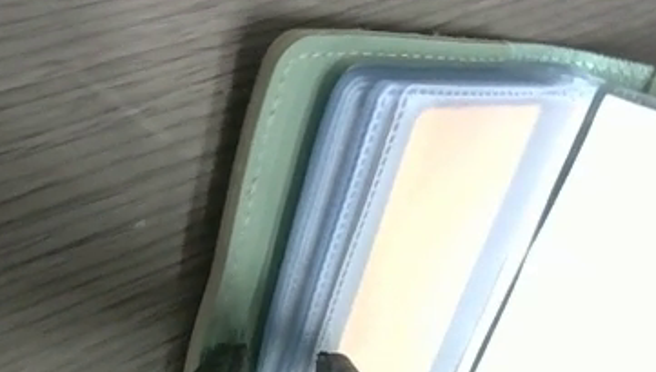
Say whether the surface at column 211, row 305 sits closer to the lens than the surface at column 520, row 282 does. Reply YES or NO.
YES
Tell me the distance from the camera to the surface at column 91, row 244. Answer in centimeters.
~12.2cm
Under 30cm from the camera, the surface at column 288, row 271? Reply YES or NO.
YES
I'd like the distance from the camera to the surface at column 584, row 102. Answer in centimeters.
~16.2cm
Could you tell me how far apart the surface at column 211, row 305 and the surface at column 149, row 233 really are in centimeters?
~1.7cm
